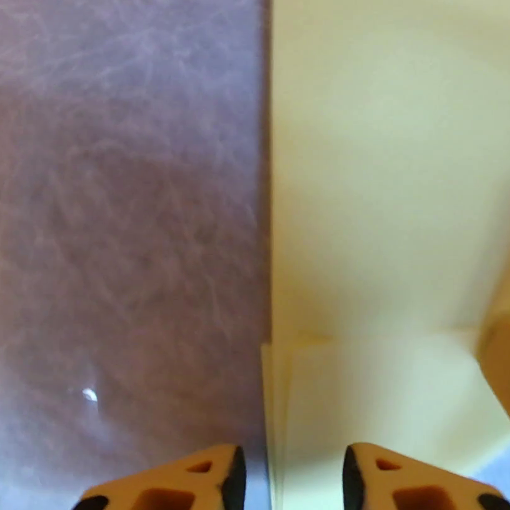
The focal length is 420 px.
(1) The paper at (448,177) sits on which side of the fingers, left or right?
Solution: Right, I think.
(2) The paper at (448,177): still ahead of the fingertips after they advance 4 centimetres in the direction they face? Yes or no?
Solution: no
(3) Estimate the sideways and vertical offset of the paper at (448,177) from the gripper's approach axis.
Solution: Go 4.5 centimetres to the right and 5.5 centimetres up.
